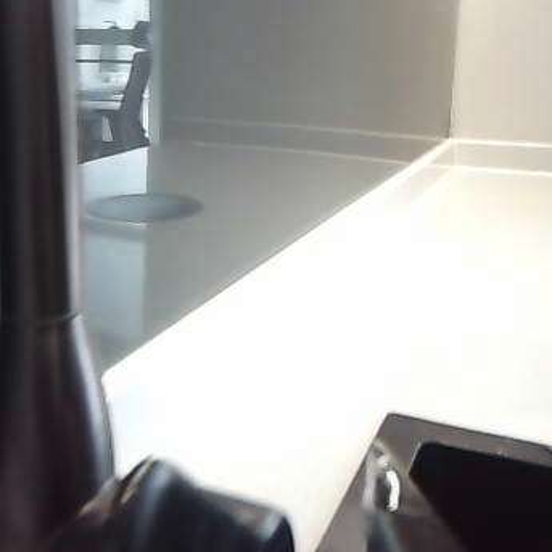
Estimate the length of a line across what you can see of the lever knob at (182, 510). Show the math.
Actual span ~ 5.5 cm
Edge pixels: (79, 510), (277, 510)
Span in pixels = 277 - 79 = 198 px
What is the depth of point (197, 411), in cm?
45.4
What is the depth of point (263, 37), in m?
0.578
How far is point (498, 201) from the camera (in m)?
1.064
